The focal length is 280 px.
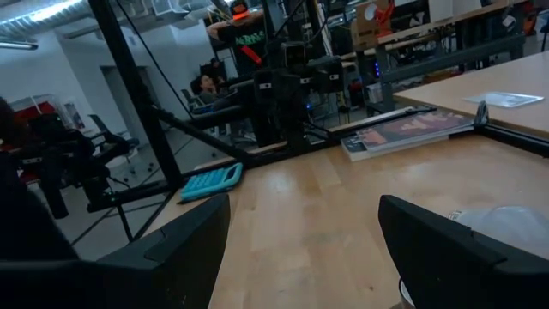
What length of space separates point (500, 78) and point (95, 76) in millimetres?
5683

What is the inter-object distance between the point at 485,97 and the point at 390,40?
157.8 centimetres

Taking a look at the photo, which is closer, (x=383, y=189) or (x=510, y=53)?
(x=383, y=189)

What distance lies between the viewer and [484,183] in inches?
16.09

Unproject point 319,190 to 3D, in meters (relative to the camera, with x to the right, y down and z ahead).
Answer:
(0.082, 0.067, 0.533)

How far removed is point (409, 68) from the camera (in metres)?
2.140

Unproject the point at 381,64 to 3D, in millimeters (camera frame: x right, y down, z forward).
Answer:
(845, -732, 2253)

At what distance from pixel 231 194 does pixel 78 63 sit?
211.80 inches

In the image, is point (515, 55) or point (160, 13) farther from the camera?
point (160, 13)

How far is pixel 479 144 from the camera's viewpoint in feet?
1.713

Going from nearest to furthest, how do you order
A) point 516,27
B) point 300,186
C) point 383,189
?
1. point 383,189
2. point 300,186
3. point 516,27

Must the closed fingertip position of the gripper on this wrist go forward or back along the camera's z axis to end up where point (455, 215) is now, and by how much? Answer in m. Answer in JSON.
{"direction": "forward", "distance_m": 0.251}

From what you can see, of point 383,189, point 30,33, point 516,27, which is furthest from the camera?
point 30,33

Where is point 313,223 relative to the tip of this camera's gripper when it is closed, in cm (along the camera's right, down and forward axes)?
(4.8, 8.8, 33.2)

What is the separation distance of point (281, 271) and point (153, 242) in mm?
322

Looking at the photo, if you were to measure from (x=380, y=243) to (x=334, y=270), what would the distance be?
0.233 feet

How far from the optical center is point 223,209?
0.096 metres

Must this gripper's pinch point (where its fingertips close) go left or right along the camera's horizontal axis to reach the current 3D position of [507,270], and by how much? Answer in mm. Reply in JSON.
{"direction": "right", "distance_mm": 35}

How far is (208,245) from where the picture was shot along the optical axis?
8.4 centimetres

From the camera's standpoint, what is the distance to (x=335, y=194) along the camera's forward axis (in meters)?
0.505

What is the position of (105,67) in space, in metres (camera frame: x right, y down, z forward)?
(-3.090, -1.591, 5.012)

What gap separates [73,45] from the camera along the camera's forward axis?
4.633 metres

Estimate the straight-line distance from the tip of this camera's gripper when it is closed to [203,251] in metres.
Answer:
0.044

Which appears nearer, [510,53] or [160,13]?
[510,53]

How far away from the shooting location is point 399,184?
1.554ft

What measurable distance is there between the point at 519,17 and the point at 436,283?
2757 millimetres

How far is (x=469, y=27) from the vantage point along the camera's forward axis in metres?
2.131
